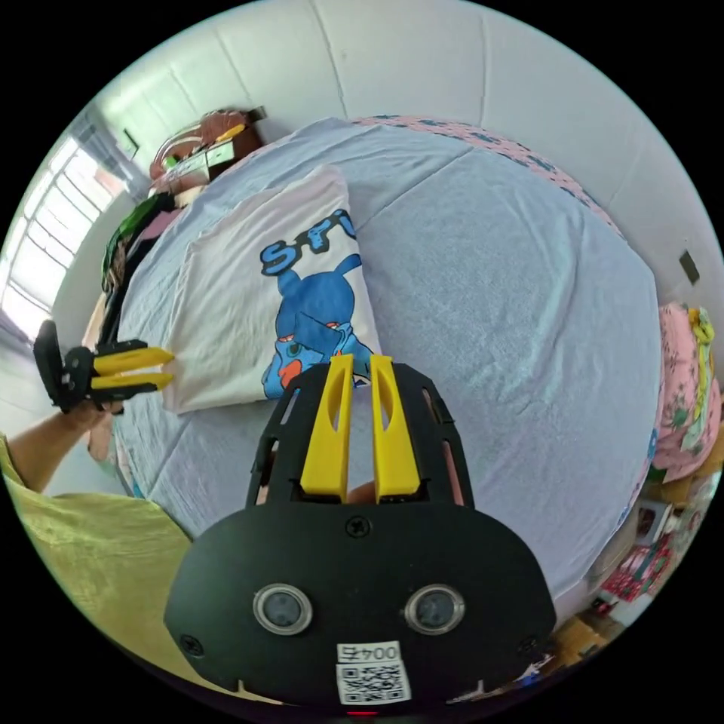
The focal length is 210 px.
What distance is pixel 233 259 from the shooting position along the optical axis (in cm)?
26.7

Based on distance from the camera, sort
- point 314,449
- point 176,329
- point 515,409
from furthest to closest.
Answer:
point 176,329 → point 515,409 → point 314,449

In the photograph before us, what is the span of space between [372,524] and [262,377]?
19.6 cm

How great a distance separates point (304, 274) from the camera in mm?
236

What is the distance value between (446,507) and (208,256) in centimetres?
44.1

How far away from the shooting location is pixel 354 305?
0.210m

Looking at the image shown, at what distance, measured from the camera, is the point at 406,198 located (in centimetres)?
27.0

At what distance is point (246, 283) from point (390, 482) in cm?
29.4

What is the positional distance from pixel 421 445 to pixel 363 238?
0.272 m

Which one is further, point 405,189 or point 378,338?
point 405,189

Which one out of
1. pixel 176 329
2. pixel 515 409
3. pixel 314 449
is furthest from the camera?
pixel 176 329

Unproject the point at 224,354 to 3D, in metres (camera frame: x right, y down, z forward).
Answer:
(-0.171, -0.015, 0.225)

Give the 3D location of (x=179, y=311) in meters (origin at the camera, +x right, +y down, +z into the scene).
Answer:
(-0.289, -0.087, 0.246)

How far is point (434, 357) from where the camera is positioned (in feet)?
0.668

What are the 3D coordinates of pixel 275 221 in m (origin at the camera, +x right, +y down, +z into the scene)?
(-0.144, -0.237, 0.277)

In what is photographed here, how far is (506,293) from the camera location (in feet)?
0.693

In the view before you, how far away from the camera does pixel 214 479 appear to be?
0.661 feet

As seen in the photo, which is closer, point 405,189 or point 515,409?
point 515,409

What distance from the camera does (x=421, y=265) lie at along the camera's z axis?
232 mm

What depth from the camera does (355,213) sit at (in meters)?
0.268

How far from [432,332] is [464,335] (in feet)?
0.114

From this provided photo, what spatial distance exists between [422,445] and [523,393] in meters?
0.183

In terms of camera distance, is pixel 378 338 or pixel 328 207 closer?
pixel 378 338
